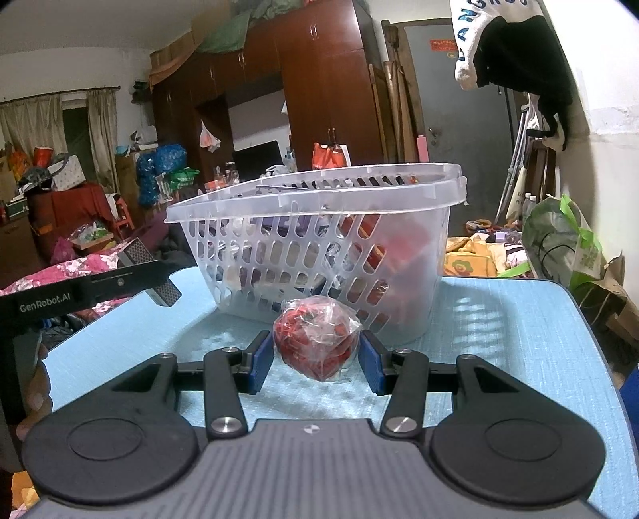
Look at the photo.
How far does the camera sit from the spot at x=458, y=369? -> ~0.3ft
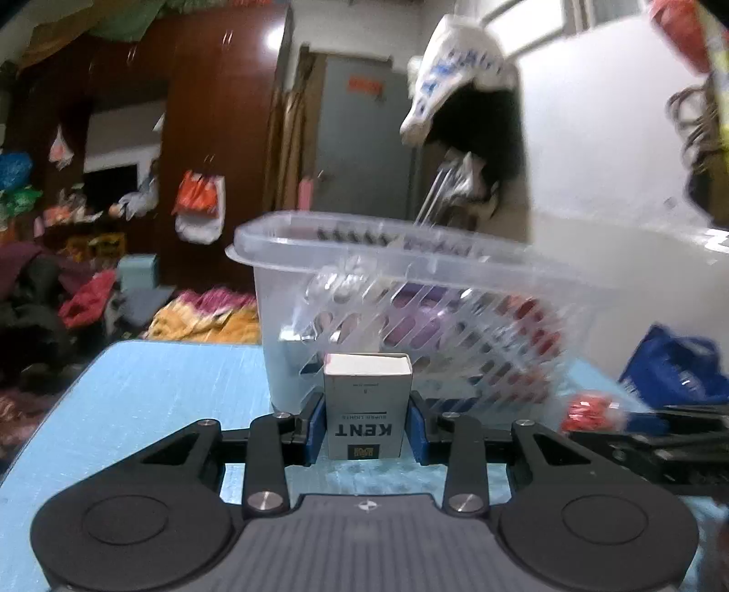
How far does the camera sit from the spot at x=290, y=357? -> ~0.7ft
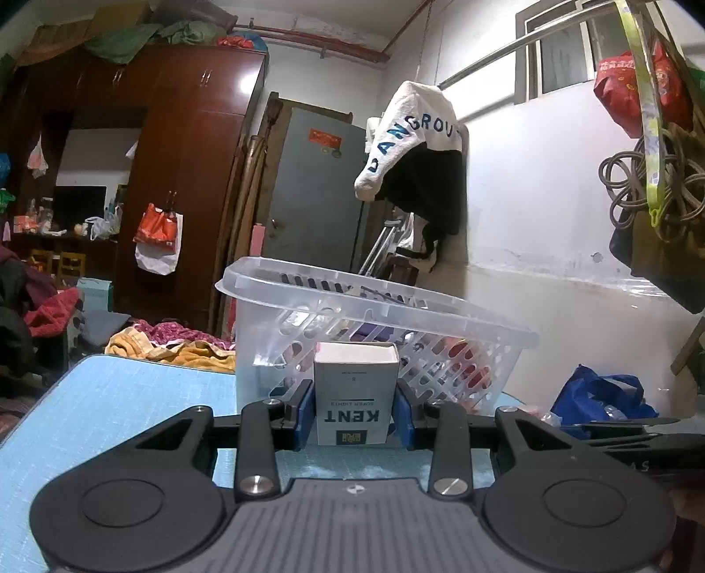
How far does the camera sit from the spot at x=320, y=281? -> ~1.3ft
